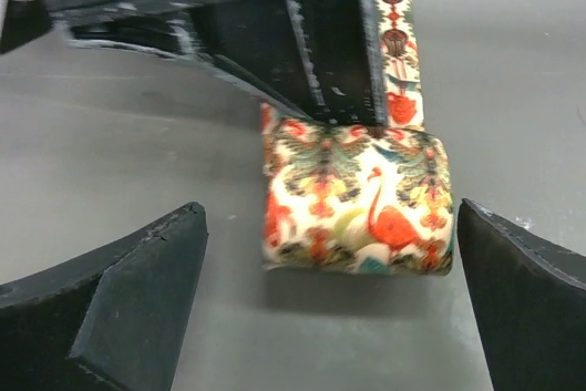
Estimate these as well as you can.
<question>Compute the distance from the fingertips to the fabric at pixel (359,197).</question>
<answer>The fabric at pixel (359,197) is 2.0 cm away.</answer>
